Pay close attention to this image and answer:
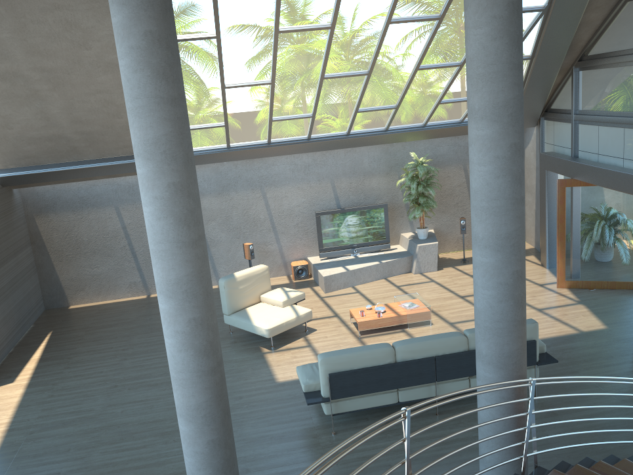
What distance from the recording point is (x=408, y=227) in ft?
43.0

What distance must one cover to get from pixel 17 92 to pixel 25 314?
15.4 feet

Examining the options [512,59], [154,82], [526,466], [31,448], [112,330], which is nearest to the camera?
[154,82]

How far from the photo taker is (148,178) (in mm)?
3685

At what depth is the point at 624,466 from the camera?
199 inches

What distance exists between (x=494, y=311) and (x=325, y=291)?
7.21m

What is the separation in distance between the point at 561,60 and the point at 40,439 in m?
9.50

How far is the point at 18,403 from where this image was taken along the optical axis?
26.5 ft

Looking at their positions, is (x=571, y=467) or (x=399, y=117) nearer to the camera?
(x=571, y=467)

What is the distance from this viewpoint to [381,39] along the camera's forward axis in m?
8.22

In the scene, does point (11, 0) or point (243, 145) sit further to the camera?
point (243, 145)

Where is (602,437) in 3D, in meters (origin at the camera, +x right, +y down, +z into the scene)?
(2.99, 2.09, 6.13)

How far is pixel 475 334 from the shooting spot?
455 centimetres

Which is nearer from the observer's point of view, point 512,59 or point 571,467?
point 512,59

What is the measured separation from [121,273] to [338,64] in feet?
21.5

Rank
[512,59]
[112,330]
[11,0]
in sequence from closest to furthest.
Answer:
[512,59], [11,0], [112,330]

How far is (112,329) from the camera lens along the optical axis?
1058 centimetres

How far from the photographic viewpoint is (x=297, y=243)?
501 inches

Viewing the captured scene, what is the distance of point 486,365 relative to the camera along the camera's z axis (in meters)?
4.48

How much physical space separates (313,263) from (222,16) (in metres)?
6.19

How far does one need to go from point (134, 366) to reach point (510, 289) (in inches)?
256

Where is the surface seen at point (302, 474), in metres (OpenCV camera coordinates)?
(-0.04, 0.75, 1.86)

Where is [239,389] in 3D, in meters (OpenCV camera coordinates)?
(-1.04, 2.06, 7.90)
